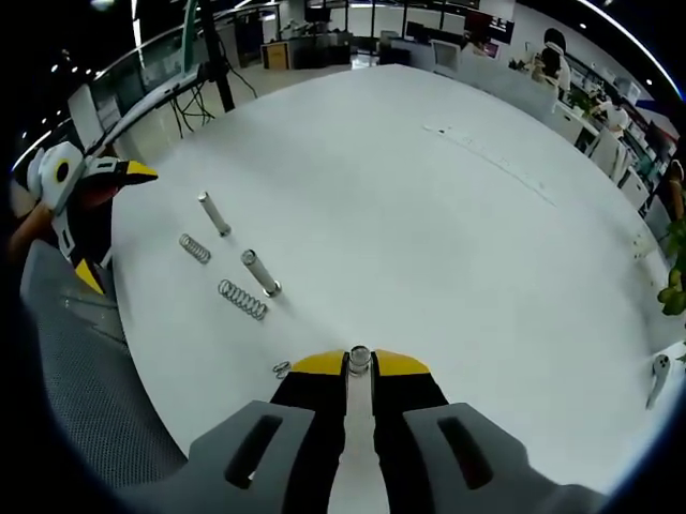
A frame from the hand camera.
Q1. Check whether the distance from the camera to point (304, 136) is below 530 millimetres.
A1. Yes.

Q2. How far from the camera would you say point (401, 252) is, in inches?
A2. 8.3 inches.

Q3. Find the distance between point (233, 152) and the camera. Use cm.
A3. 32.7 centimetres.

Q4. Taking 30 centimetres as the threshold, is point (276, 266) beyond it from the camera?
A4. No.

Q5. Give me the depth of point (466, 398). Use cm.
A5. 13.4 centimetres.

